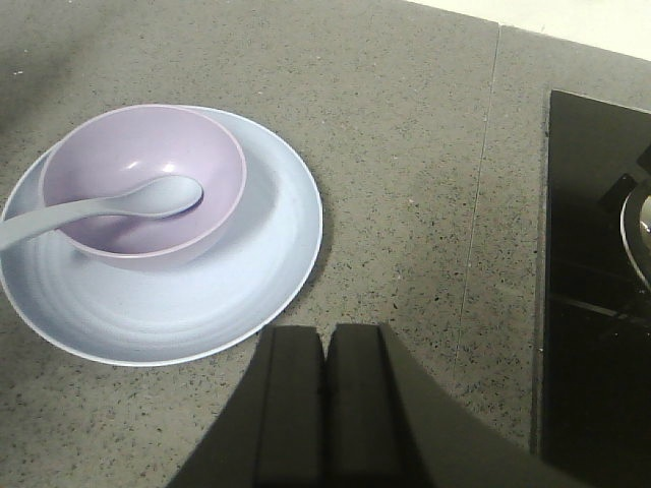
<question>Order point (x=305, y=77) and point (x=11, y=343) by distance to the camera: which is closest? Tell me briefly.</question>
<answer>Point (x=11, y=343) is closer.</answer>
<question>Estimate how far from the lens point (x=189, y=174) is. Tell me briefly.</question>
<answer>It's about 0.402 metres away.</answer>
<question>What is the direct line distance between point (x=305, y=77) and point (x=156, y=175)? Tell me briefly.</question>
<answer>Just about 0.191 metres.</answer>
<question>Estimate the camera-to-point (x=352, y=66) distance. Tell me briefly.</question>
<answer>Somewhere near 0.525 metres.</answer>
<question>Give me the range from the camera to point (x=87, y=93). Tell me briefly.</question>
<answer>Close to 0.467 metres.</answer>
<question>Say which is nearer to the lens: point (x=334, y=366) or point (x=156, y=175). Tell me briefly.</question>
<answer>Point (x=334, y=366) is closer.</answer>
